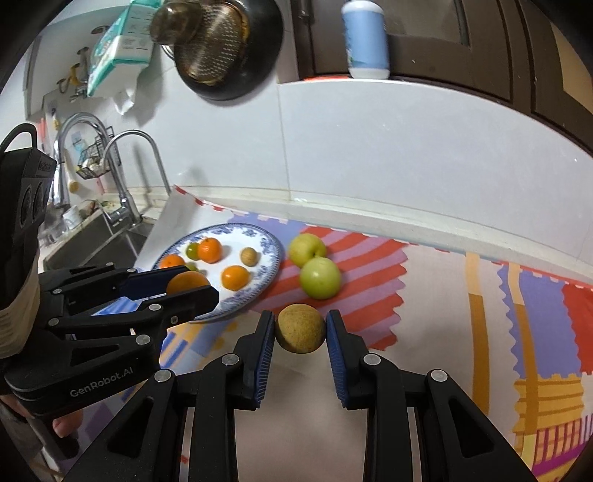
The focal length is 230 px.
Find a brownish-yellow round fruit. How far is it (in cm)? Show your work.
Position in the image: (300, 328)
Opposite edges: (300, 303), (300, 354)
Apparent size = 354 − 303 = 51 px
Actual size ≈ 2.6 cm
Distance from the camera = focal length × actual size / apparent size = 230 × 2.6 / 51 = 11.7 cm
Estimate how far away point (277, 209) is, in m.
0.41
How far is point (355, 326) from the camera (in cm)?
24.0
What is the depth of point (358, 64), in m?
0.22
